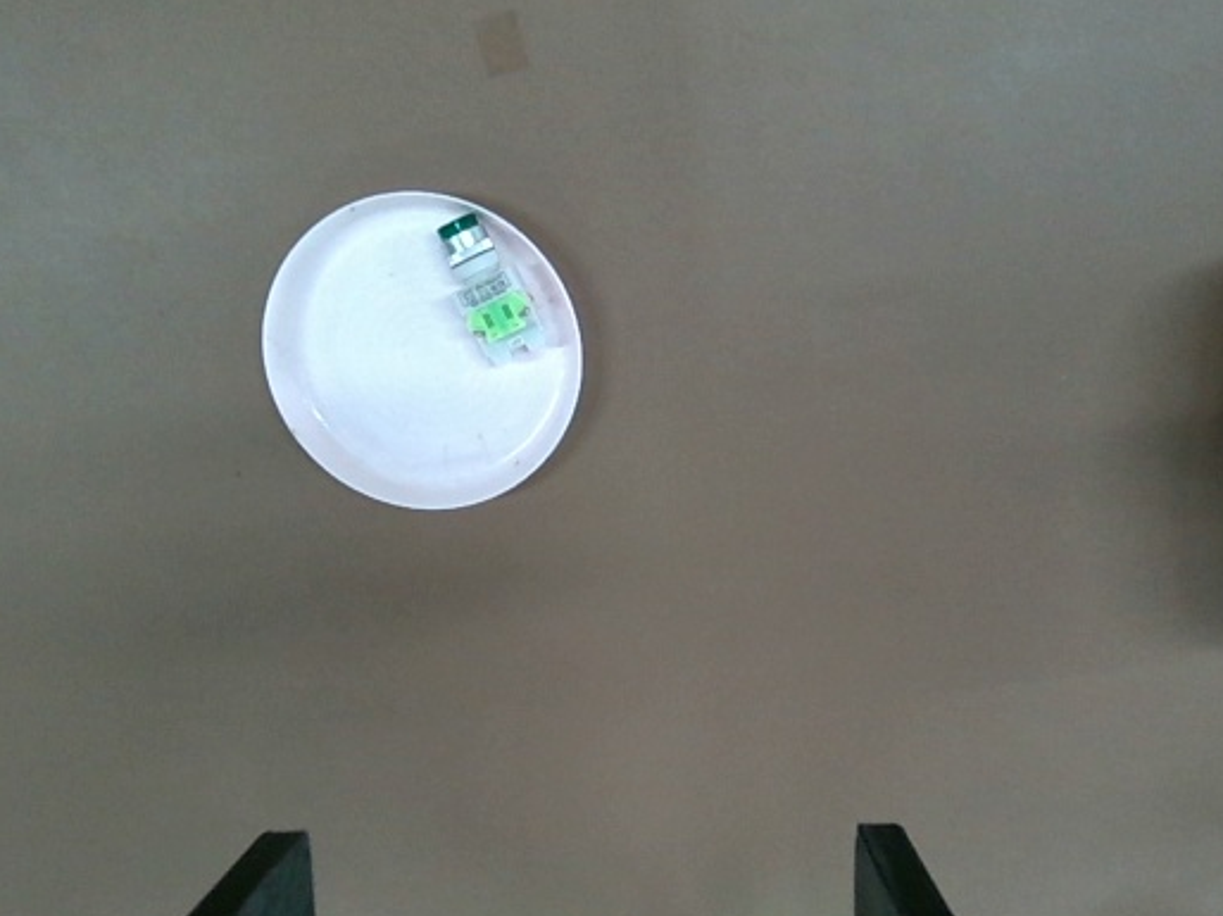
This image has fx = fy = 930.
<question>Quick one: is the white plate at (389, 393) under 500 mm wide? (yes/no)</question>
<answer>Yes</answer>
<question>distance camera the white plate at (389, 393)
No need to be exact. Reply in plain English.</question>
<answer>The camera is separated from the white plate at (389, 393) by 56 cm.</answer>
